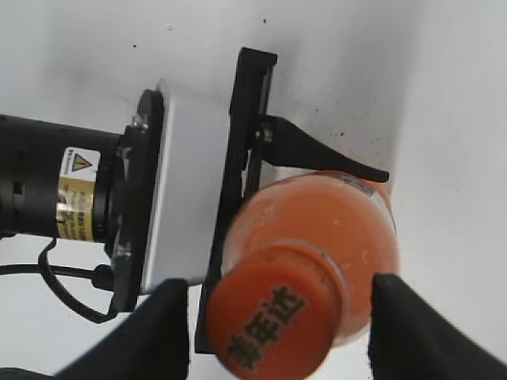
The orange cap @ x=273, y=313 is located 0.7 in from the end effector's fingertips.
